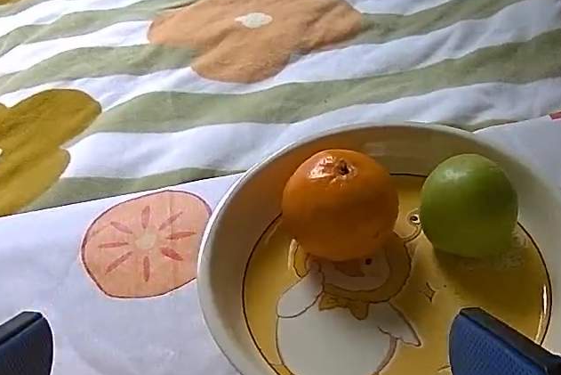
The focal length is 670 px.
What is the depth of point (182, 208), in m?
0.40
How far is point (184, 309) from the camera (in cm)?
34.8
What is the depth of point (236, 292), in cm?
33.7
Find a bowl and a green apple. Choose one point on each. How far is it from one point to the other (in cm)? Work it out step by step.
Bowl: at (348, 348), depth ≈ 31.3 cm
Green apple: at (466, 199), depth ≈ 32.3 cm
Offset in the image plane ≈ 9.5 cm
Depth offset = 32.3 − 31.3 = 1.0 cm
Total distance = √(offset in the image plane² + depth offset²) = √(9.5² + 1.0²) = 9.6 cm
